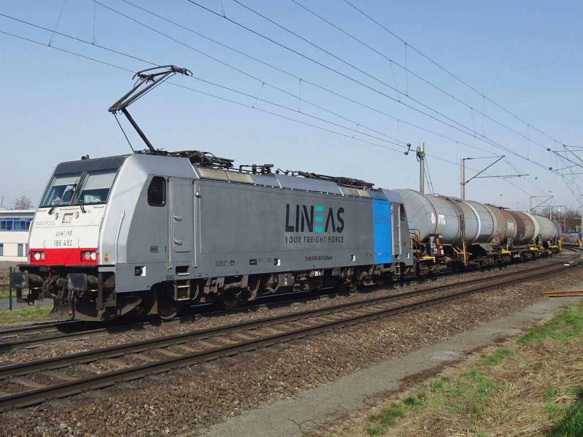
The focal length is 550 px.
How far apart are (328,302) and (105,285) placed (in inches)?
307

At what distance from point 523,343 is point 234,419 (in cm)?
784

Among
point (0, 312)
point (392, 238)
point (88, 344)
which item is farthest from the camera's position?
point (392, 238)

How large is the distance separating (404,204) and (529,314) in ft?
28.7

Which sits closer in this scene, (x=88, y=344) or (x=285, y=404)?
(x=285, y=404)

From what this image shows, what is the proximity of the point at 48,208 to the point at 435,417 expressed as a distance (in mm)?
9375

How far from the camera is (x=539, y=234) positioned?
141ft

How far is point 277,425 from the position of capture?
281 inches

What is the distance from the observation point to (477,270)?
3274 centimetres

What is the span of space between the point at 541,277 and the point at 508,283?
449 cm

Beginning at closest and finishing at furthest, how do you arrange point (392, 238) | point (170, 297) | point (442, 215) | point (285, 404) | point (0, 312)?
point (285, 404) < point (170, 297) < point (0, 312) < point (392, 238) < point (442, 215)

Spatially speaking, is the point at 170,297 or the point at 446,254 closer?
the point at 170,297

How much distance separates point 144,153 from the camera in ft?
40.8

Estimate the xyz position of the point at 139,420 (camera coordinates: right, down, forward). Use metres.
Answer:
(-1.91, 2.53, 6.85)

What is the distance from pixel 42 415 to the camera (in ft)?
21.7

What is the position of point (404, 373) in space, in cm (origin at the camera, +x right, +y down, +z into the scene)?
(206, 283, 992)

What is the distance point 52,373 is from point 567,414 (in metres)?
7.14

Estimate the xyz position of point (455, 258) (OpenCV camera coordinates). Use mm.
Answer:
(8667, 2089, 28725)

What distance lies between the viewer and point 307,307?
52.6ft

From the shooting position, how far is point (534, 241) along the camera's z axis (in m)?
42.1

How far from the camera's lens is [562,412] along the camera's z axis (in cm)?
649

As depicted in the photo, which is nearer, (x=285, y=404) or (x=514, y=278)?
(x=285, y=404)

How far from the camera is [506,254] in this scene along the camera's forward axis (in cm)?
3410
